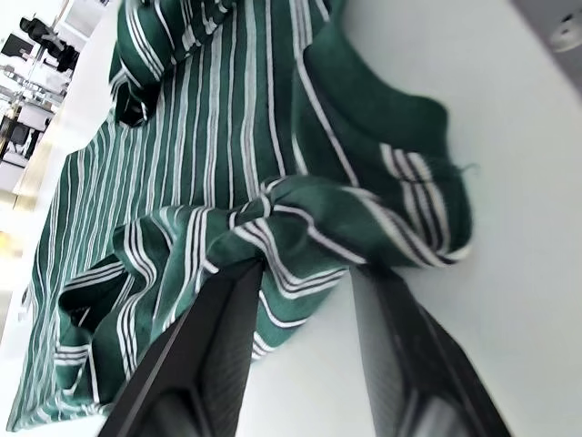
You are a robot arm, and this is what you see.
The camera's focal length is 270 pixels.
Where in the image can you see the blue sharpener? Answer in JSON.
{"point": null}
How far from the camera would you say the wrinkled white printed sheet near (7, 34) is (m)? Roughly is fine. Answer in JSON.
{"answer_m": null}
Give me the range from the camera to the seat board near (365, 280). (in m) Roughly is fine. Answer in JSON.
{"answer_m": null}
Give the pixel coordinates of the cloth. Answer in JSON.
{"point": [300, 208]}
